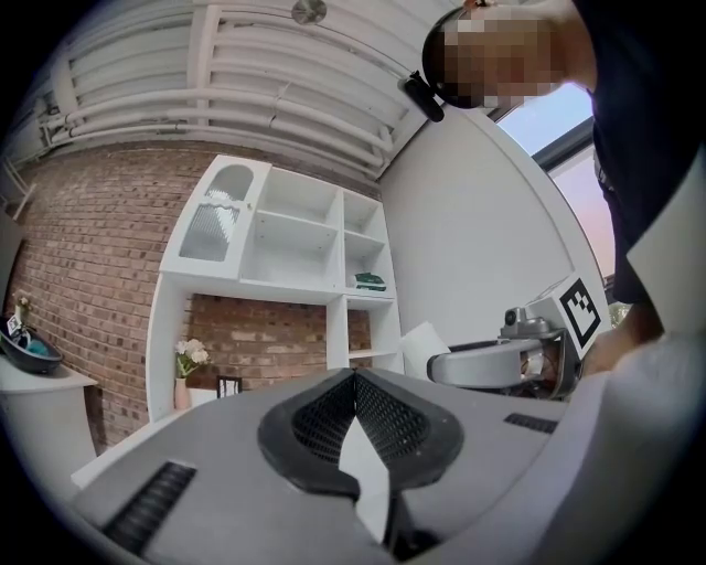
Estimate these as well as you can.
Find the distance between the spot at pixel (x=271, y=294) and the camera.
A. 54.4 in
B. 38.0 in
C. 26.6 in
C
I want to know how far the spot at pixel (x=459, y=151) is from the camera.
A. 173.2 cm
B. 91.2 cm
B
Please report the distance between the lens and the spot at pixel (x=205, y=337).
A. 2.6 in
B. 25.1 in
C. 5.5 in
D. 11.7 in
B
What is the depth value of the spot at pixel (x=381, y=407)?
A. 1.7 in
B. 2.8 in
B
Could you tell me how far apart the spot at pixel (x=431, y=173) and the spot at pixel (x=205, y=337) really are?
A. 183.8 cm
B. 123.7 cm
A
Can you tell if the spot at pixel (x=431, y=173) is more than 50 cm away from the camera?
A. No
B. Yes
B
